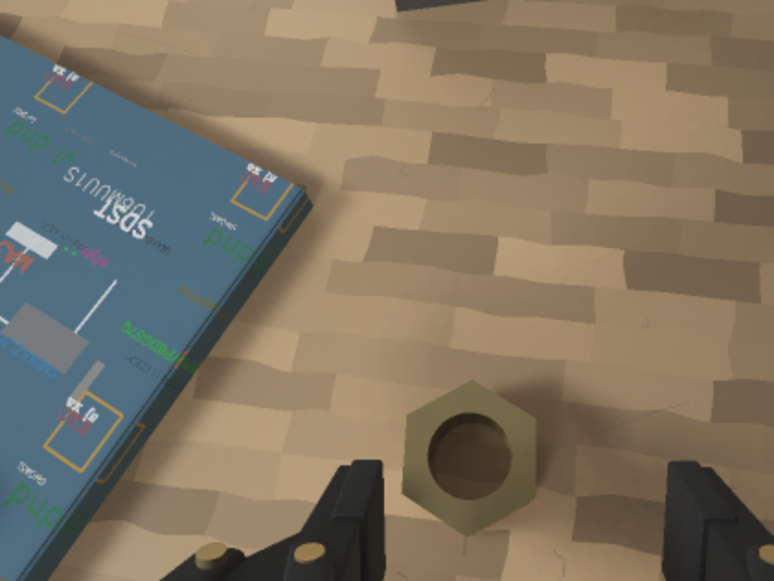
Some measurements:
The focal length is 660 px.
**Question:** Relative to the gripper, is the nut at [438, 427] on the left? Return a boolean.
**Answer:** True

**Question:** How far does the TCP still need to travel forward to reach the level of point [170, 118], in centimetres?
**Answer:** Estimated 10.2 centimetres.

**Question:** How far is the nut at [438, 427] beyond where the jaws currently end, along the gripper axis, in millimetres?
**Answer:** That'd be 28 millimetres.

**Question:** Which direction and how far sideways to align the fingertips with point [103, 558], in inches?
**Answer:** It's 4.2 inches left.

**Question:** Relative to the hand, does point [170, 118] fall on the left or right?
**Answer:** From what I can see, left.

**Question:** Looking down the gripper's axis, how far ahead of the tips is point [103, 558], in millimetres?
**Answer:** Roughly 29 millimetres.

